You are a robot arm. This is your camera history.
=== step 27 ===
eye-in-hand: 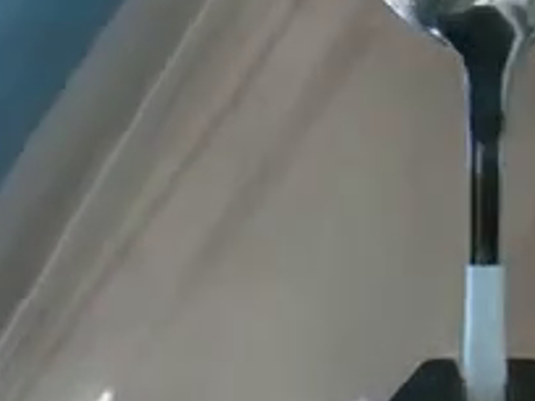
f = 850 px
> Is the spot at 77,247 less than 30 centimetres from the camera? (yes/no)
Yes
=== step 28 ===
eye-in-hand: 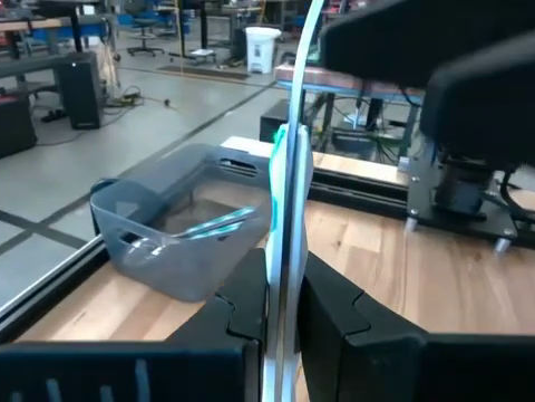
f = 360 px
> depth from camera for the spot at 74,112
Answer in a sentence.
The spot at 74,112 appears at a camera distance of 313.8 centimetres.
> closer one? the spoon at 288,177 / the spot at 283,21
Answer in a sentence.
Of the spoon at 288,177 and the spot at 283,21, the one in front from the camera's view is the spoon at 288,177.
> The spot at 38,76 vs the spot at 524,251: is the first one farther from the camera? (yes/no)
Yes
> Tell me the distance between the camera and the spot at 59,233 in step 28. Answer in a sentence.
The image puts the spot at 59,233 in step 28 at a depth of 179.7 centimetres.
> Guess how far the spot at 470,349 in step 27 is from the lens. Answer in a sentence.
The range from the camera to the spot at 470,349 in step 27 is 9.9 centimetres.
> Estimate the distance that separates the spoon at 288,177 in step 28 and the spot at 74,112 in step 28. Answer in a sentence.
The distance of the spoon at 288,177 in step 28 from the spot at 74,112 in step 28 is about 360.3 centimetres.
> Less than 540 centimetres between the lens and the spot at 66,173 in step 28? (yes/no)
Yes
